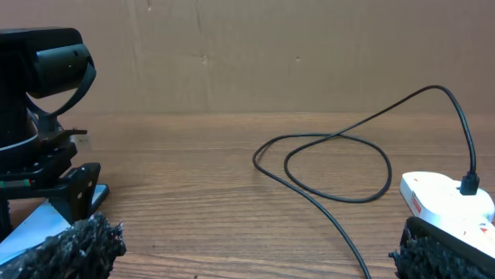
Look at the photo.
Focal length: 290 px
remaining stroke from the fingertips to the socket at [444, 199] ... 162 mm
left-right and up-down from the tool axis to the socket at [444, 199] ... 182 mm to the right and 117 mm down
